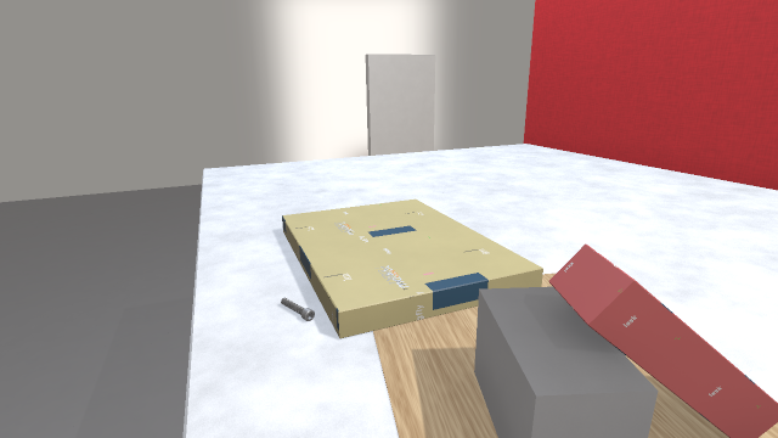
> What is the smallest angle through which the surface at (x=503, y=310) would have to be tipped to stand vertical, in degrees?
90
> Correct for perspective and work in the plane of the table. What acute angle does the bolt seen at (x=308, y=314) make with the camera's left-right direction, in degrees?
43
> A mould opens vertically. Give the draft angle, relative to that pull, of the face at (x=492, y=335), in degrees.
0
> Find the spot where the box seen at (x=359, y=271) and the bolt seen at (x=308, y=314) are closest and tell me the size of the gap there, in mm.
10
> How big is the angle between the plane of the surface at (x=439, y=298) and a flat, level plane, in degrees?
90
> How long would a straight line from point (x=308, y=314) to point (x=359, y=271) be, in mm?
58
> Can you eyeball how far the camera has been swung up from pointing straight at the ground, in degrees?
72
